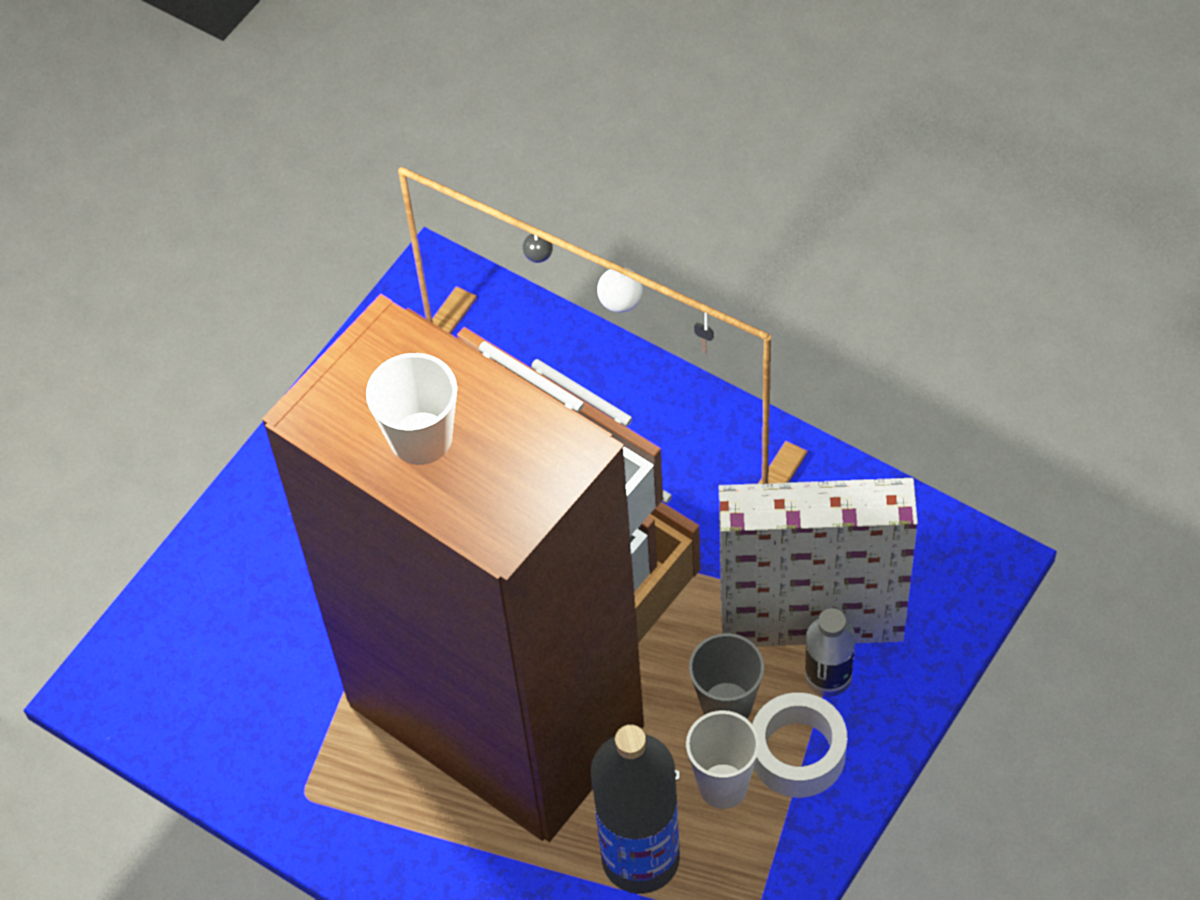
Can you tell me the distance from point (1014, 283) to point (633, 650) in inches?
64.54

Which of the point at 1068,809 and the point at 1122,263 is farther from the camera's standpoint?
the point at 1122,263

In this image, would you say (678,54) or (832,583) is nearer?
(832,583)

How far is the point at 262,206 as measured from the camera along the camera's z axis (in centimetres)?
434.3

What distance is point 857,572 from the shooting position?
283.5cm

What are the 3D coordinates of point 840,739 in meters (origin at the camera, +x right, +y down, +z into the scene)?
(0.269, 0.324, 2.867)

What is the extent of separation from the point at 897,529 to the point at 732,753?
33.3cm

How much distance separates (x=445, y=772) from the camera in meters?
2.92

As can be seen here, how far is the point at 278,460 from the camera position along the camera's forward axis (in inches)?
98.16

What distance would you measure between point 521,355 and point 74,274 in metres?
1.34

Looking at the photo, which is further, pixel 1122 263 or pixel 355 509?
pixel 1122 263

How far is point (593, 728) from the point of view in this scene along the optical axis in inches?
109.70

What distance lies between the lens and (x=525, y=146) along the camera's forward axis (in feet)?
14.38

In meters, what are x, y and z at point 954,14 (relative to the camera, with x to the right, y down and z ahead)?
(0.622, -0.764, 4.491)

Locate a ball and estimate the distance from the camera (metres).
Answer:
(537, 249), 2.890 metres

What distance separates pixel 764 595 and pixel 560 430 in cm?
53.7

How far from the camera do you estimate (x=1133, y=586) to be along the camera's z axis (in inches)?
153.06

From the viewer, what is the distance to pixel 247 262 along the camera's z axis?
14.052 feet
